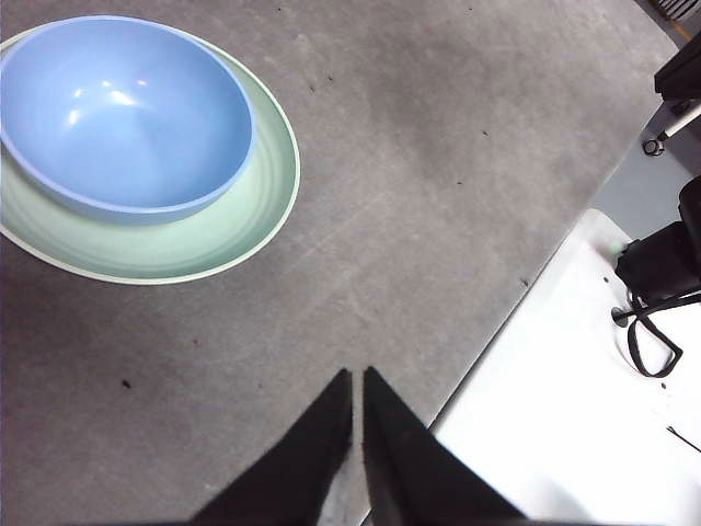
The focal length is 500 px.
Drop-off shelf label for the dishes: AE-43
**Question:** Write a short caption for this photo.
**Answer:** Dishes rest on a grey surface, seen from above by a gripper's camera.

**Question:** From the camera, how far is the point at pixel [581, 393]?
**Answer:** 40.6 cm.

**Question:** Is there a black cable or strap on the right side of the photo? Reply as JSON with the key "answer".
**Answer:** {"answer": "yes"}

**Question:** What is the distance between the camera and the blue bowl at pixel [122, 113]?
**Answer:** I'd estimate 33.2 cm.

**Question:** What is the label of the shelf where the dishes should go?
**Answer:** The dishes should go to the shelf labelled AE-43.

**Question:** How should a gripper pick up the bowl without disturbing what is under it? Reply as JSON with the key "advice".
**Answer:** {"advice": "Grip the bowl gently by its rim and lift it straight up so the plate stays in place."}

**Question:** For this image, determine the depth of the green plate at pixel [257, 202].
**Answer:** I'd estimate 34.3 cm.

